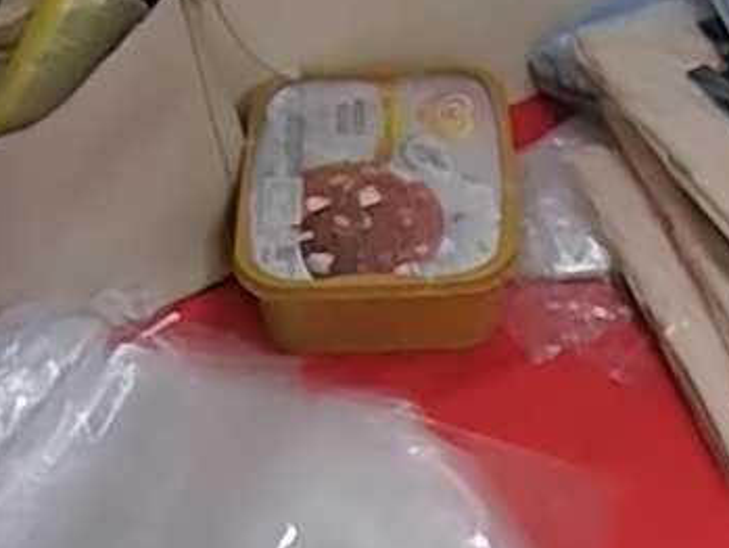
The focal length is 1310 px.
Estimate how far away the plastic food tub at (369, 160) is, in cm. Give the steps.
Edges: (375, 67), (375, 354)
Actual span ≈ 18.1 cm
Span in pixels = 354 − 67 = 287 px
Depth = focal length × actual span ÷ span in pixels = 1310 × 18.1 ÷ 287 = 82.6 cm
